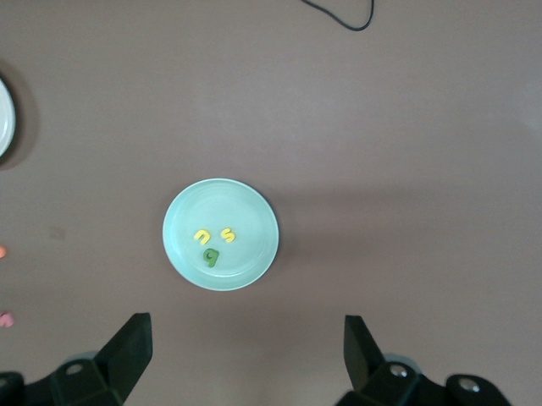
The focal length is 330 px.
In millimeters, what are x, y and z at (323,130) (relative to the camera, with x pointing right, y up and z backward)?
(84, 123, -549)

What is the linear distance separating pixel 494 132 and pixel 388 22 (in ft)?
0.82

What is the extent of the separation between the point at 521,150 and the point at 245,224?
1.571 ft

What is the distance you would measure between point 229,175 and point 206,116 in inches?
4.23

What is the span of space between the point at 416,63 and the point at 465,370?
55.7 centimetres

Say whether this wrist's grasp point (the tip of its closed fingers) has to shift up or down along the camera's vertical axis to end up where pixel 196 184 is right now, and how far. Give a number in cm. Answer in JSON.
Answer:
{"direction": "up", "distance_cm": 9.2}

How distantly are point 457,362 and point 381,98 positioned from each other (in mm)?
499

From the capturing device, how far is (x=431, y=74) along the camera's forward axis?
1.728ft

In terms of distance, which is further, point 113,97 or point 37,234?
point 37,234

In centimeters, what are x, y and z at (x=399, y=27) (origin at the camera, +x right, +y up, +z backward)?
(20.1, 28.3, -51.8)

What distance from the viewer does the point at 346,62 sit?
53.0cm

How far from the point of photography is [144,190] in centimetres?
58.0

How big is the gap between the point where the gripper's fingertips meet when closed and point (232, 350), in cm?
51.0

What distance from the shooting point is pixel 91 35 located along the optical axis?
1.780ft

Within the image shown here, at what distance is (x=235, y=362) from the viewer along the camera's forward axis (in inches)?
24.52

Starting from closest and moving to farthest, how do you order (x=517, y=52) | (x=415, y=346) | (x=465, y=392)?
(x=465, y=392) < (x=517, y=52) < (x=415, y=346)

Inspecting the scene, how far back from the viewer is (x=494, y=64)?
0.52 metres

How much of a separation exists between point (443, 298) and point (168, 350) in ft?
1.71

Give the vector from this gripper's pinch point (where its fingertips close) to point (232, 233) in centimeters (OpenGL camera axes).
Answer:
(-6.0, 0.9, -41.1)

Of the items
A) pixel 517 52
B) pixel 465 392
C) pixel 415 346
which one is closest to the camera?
pixel 465 392

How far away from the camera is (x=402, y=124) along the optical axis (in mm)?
541

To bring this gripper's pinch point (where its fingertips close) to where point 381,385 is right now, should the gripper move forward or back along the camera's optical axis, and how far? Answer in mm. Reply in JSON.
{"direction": "back", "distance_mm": 66}

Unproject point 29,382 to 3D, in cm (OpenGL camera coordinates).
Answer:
(-48.8, -35.7, -65.1)

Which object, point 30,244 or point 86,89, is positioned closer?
point 86,89

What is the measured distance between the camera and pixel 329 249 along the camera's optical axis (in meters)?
0.58

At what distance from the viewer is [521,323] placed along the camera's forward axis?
58.4cm
